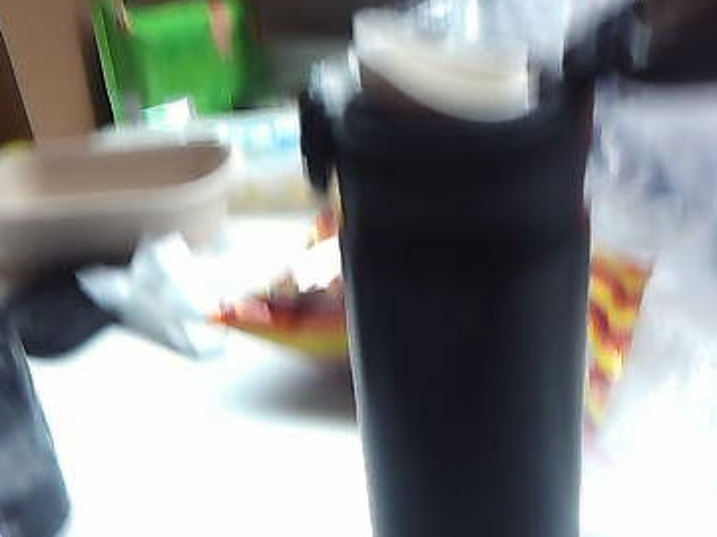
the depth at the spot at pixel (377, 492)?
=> About 26.1 cm
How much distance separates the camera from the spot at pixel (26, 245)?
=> About 57.5 cm
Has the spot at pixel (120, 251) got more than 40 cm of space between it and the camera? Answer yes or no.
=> Yes
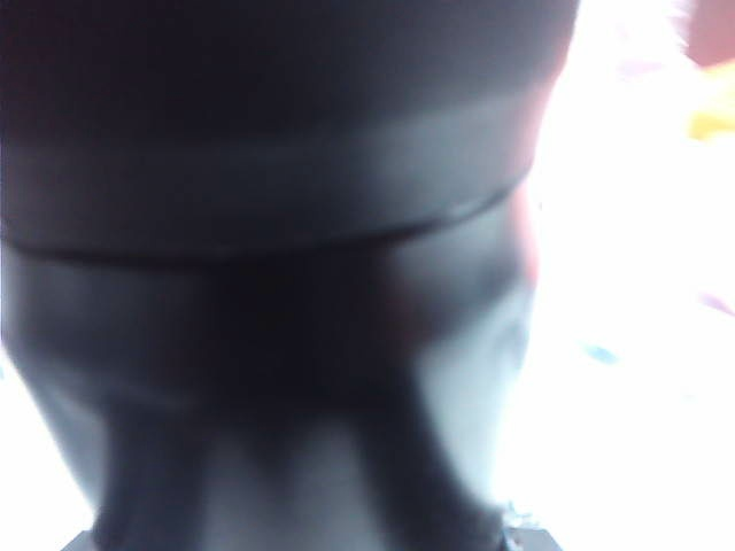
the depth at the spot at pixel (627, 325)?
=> About 29.1 cm
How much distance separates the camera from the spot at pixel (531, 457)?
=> About 26.5 cm
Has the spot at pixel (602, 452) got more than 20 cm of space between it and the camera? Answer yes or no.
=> Yes
